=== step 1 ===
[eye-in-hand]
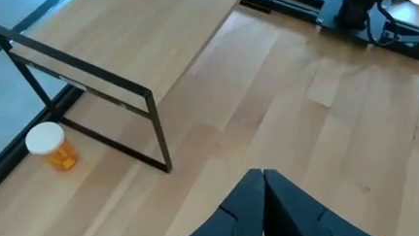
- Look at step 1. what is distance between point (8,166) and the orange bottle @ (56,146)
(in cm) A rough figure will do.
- 10 cm
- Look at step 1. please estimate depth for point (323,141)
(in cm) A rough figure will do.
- 49 cm
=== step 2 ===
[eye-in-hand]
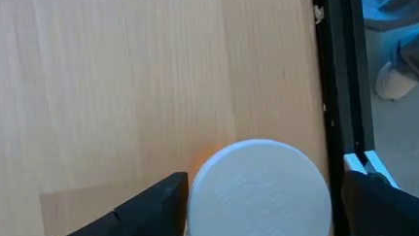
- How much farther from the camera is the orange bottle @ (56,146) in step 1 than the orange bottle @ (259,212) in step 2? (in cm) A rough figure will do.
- 33 cm
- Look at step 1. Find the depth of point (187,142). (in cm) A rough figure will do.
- 49 cm
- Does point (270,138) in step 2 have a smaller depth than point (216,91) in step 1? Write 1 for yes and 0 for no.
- 1
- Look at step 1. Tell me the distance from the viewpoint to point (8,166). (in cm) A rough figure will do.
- 46 cm
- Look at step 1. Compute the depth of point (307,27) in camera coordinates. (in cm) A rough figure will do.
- 64 cm
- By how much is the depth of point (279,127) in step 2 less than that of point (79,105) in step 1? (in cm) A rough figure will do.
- 37 cm
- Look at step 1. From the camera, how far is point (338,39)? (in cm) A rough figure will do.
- 62 cm
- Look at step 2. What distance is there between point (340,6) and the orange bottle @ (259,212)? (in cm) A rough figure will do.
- 13 cm
